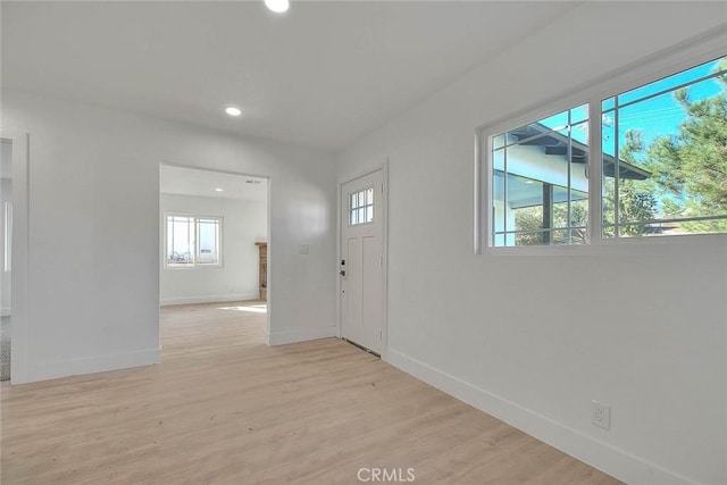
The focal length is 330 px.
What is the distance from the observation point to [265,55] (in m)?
2.33

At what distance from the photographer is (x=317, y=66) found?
2.48 m

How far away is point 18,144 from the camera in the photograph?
2865mm

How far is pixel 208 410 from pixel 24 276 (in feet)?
6.89

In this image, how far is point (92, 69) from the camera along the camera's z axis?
2514 mm

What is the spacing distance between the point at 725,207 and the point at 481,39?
1.61 metres

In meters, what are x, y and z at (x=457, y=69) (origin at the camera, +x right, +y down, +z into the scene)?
(0.72, -1.33, 2.52)

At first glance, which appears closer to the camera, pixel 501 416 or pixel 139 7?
pixel 139 7

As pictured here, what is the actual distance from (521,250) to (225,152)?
3.33m

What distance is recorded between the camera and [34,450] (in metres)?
1.90

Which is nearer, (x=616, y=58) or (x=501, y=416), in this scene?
(x=616, y=58)

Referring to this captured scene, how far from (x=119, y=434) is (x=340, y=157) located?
3.63m

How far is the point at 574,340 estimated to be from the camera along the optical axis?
190 centimetres

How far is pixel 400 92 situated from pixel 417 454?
108 inches

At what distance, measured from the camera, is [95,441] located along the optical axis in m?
2.00

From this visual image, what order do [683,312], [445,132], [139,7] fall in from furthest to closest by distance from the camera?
[445,132]
[139,7]
[683,312]

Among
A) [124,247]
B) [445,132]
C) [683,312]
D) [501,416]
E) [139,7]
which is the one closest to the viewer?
[683,312]

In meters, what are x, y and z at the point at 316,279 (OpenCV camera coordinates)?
(-0.64, 0.51, 4.42)

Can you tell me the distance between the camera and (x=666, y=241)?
1.61 metres

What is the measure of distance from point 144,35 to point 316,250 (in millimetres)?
2845

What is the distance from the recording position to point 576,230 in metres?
1.99

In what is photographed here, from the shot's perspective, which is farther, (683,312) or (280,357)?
(280,357)

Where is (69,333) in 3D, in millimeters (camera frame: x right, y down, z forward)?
(-2729, 845, 3039)
